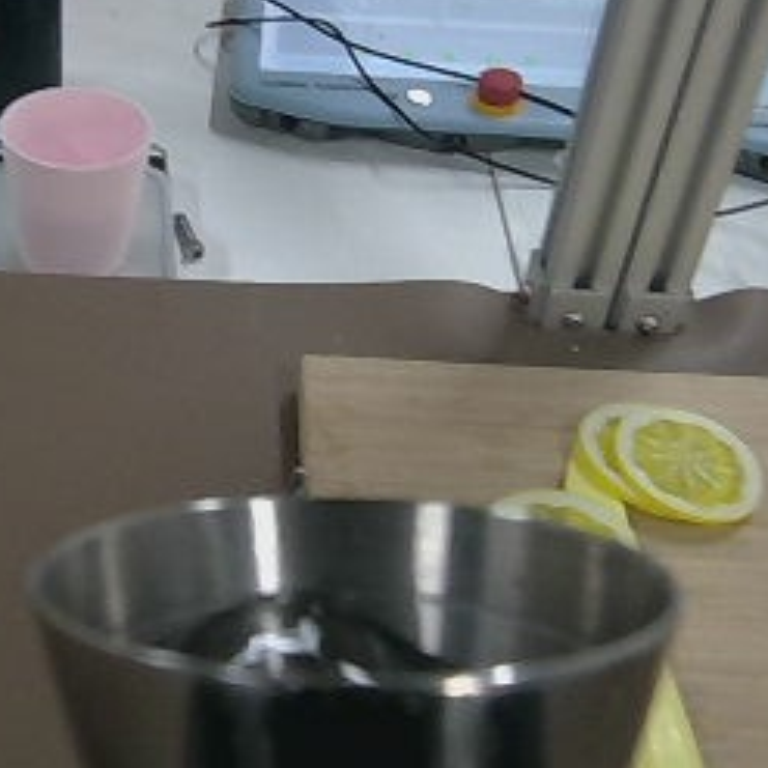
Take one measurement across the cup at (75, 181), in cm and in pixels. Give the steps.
True span ≈ 6.4 cm
Edge pixels: (10, 181), (141, 181)
Apparent span = 141 − 10 = 131 px
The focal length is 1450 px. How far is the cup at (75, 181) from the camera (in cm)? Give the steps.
Distance = focal length × true span ÷ apparent span = 1450 × 6.4 ÷ 131 = 70.8 cm
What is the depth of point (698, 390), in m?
0.59
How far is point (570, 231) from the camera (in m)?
0.61
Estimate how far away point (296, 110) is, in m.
0.93
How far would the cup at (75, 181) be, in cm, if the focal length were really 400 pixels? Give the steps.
Distance = focal length × true span ÷ apparent span = 400 × 6.4 ÷ 131 = 19.5 cm
